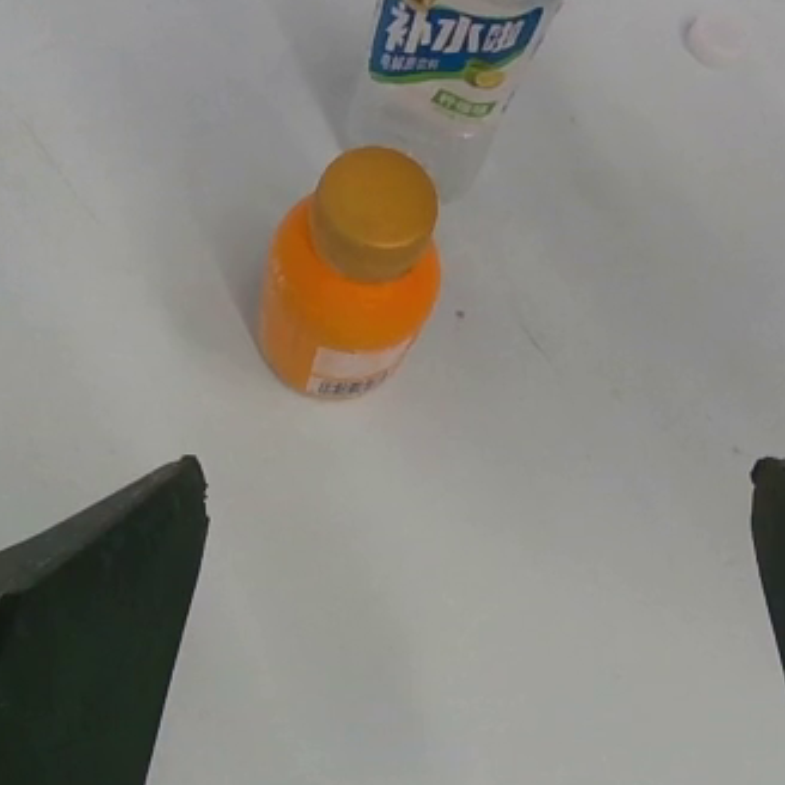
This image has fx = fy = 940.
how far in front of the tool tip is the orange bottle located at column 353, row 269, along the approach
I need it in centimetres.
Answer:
~14.1 cm
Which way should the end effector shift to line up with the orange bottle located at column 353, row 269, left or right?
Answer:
Left
